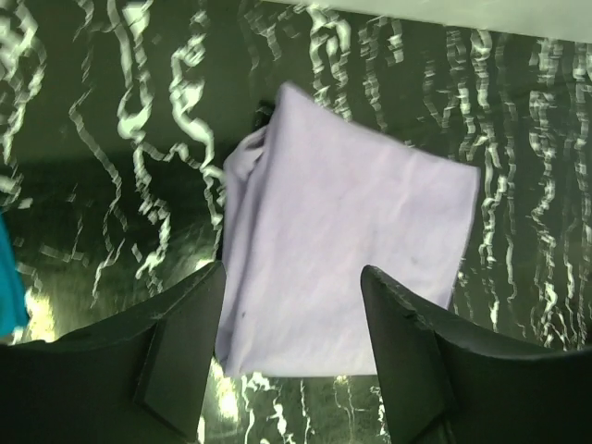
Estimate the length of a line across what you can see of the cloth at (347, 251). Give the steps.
Actual size ≈ 22.0 cm
Opposite edges: (342, 373), (353, 124)
Size in the image = √((353 - 342)² + (373 - 124)²) = 249 px
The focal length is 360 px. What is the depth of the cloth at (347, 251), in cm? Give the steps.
Distance from the camera = focal length × actual size / size in the image = 360 × 22.0 / 249 = 31.8 cm
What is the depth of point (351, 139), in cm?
30.6
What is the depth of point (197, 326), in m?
0.110
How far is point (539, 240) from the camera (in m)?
0.490
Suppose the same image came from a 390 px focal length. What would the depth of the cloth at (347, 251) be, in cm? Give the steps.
Distance from the camera = focal length × actual size / size in the image = 390 × 22.0 / 249 = 34.5 cm
